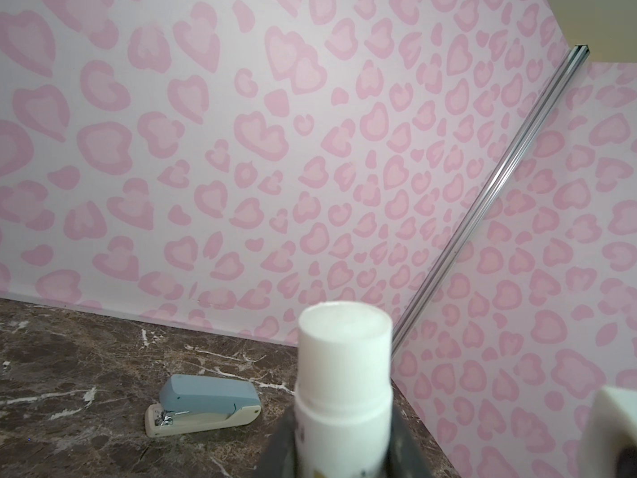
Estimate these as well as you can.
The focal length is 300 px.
### If the hand sits mid-frame, which side of it, left or right, has less room to spare because of the stapler?
Left.

### To move the stapler toward the middle of the image, do I slide it left or right?
Right.

